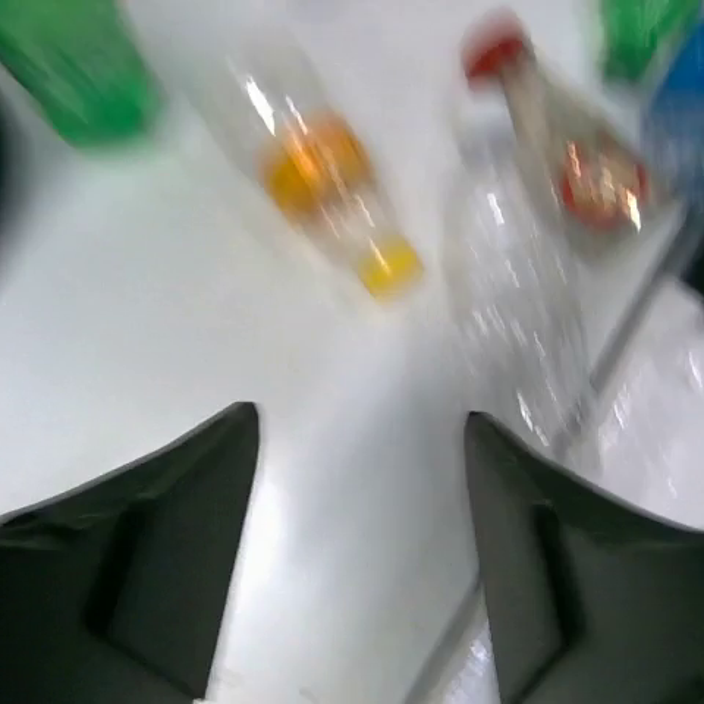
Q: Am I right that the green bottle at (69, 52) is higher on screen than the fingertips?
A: Yes
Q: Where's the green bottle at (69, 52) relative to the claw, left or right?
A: Left
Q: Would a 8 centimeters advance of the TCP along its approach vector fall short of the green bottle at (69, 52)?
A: Yes
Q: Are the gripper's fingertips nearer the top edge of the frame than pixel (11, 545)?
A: Yes
